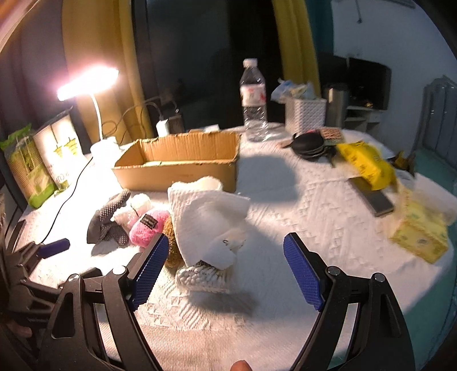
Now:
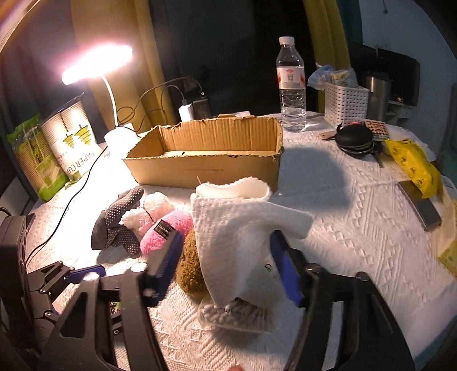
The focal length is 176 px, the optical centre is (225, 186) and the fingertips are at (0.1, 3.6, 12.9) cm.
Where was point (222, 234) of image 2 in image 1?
[187, 210]
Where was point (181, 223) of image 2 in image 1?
[161, 215]
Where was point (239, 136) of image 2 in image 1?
[206, 148]
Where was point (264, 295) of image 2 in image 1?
[223, 261]
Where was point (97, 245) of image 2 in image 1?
[92, 239]
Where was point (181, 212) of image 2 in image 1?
[161, 208]
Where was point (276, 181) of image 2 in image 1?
[234, 183]
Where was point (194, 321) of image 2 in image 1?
[173, 290]
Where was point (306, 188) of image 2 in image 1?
[261, 187]
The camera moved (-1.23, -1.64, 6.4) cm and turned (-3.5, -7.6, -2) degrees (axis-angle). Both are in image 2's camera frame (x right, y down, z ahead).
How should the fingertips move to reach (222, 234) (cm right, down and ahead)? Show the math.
In image 1: (187, 210)
Lens distortion: small
Corrected for the turn = (187, 210) rotated by (3.5, 7.6, 2) degrees = (210, 198)
Disparity in y = 198 - 234 = -36 px
Pixels from centre = 198 - 186 = 12 px
Depth = (focal length · move down - pixels from centre · move ahead) / disparity = (176 · (-1.64) - 12 · 6.4) / (-36) = (-288.64 - 76.8) / (-36) = -365.44 / (-36) = 10.2 cm
Right of the camera = (x - centre x) · depth / focal length = (222 - 225) · 10.2 / 176 = -0.2 cm
Down from the camera = (y - centre y) · depth / focal length = (234 - 186) · 10.2 / 176 = 2.8 cm
Offset = (right, down, depth) - fingertips = (-0.2, 2.8, 10.2) - (0.1, 3.6, 12.9) = (-0.3, -0.8, -2.7) cm
Between the fingers? maybe
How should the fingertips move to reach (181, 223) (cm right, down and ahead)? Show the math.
In image 1: (161, 215)
Lens distortion: too large to triangulate
Estimated depth ≈ 19.2 cm
Right of the camera ≈ -5.0 cm
Down from the camera ≈ 4.2 cm
Offset = (right, down, depth) - fingertips = (-5.0, 4.2, 19.2) - (0.1, 3.6, 12.9) = (-5.1, 0.6, 6.3) cm
Between the fingers? no
